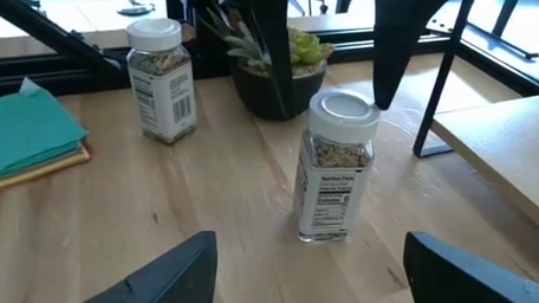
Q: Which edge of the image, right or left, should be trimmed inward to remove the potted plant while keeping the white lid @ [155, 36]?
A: Right
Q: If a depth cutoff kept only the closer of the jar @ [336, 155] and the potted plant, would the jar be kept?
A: Yes
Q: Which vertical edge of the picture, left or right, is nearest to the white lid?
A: Left
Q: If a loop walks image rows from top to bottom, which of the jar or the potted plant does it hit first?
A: The potted plant
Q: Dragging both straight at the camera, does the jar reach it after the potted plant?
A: No
